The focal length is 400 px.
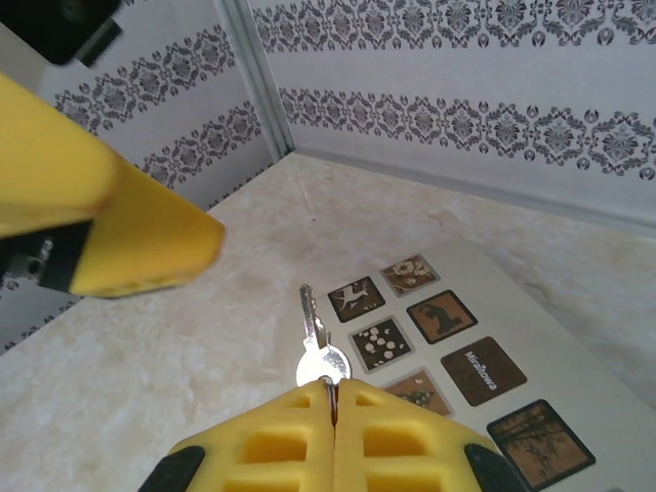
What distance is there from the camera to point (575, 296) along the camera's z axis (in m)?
0.374

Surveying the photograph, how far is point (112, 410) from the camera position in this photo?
41.5 centimetres

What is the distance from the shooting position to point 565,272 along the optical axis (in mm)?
398

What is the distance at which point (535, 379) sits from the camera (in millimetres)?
240

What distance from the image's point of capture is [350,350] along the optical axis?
293 mm

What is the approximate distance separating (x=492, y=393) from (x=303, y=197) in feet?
1.474

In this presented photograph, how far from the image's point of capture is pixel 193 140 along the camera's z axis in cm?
70.7

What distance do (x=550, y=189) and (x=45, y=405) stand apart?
0.641m

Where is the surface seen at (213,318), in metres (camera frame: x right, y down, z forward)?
(-0.136, 0.081, 0.480)

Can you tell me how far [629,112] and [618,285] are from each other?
171 millimetres

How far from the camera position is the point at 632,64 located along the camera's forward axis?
0.368 meters

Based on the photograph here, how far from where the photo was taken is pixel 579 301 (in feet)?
1.211

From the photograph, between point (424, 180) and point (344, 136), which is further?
point (344, 136)

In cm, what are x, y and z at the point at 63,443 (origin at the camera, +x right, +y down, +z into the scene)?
(-26.6, 19.3, 39.9)

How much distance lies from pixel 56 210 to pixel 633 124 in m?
0.489

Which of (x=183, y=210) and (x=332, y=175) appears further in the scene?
(x=332, y=175)

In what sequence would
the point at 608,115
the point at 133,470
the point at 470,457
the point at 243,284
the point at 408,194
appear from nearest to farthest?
1. the point at 470,457
2. the point at 133,470
3. the point at 608,115
4. the point at 243,284
5. the point at 408,194
